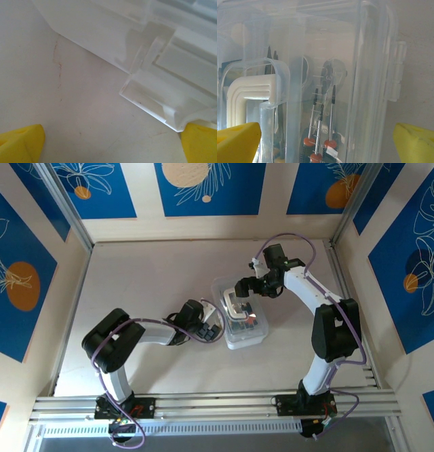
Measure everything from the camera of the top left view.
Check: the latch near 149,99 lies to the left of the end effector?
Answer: No.
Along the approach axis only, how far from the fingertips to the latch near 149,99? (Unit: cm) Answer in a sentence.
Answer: To be level with the latch near 149,99, the gripper must still advance 1.6 centimeters.
